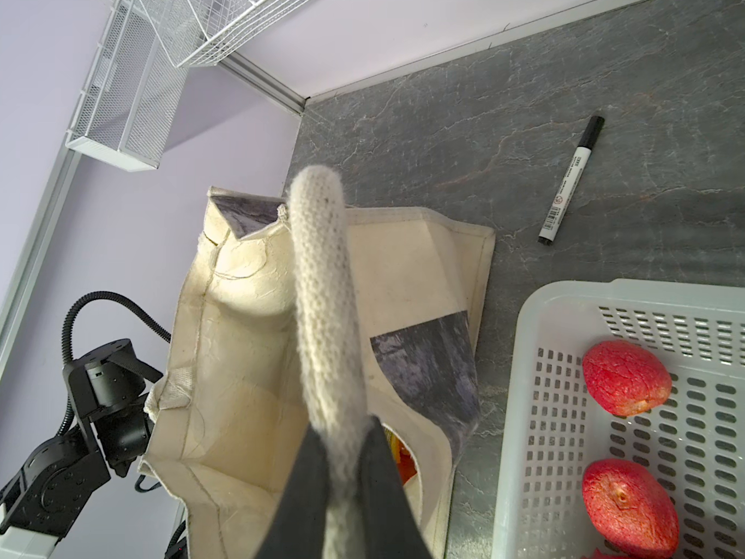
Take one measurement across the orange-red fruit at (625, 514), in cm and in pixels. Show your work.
Actual size ≈ 5.2 cm
Endpoints: (604, 536), (657, 483)
Size in the image = √((657 − 604)² + (536 − 483)²) = 75 px
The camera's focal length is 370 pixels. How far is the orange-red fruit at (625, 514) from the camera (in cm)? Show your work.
Distance = focal length × actual size / size in the image = 370 × 5.2 / 75 = 25.7 cm
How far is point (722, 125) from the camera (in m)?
0.321
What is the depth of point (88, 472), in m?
0.374
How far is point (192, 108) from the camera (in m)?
0.747
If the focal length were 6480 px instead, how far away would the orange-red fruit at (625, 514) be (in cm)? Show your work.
Distance = focal length × actual size / size in the image = 6480 × 5.2 / 75 = 449.3 cm
